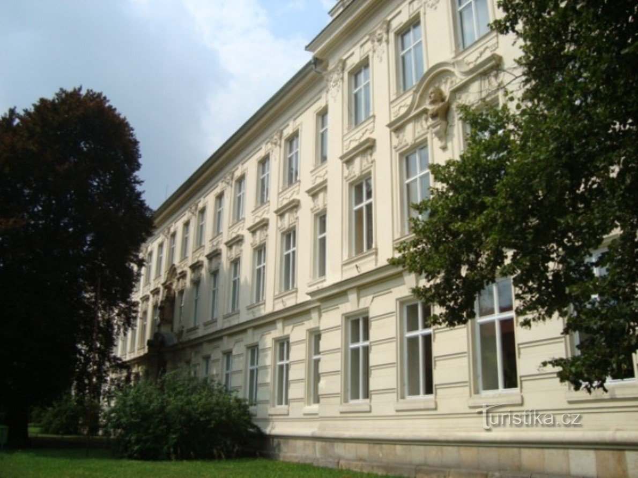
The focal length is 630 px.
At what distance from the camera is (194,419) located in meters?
21.4

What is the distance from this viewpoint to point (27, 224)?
2536 centimetres

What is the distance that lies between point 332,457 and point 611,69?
13.7 m

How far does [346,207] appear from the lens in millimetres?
19266

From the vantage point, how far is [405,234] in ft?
54.1

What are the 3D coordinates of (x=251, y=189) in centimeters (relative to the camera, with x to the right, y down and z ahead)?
(-298, -219, 2759)

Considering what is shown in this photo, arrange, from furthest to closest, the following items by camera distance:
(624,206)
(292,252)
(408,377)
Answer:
(292,252)
(408,377)
(624,206)

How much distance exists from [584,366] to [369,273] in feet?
33.5

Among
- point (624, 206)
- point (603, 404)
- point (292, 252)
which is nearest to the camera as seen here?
point (624, 206)

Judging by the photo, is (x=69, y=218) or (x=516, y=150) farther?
(x=69, y=218)

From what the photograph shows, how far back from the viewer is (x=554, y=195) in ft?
24.5

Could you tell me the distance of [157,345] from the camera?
1310 inches

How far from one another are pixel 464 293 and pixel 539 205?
200 centimetres

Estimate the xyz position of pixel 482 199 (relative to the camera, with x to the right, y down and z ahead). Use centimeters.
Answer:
(223, -54, 859)

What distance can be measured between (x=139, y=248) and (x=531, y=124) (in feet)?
82.4

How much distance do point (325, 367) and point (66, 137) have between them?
16.4m

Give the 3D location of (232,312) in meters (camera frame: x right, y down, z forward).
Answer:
(-3.76, 3.21, 27.28)

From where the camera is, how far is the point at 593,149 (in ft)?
23.2

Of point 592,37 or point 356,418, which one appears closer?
point 592,37

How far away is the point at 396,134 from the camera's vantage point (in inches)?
691

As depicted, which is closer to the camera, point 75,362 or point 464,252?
point 464,252

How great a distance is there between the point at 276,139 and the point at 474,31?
38.5 feet

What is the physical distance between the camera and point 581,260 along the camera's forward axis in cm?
764
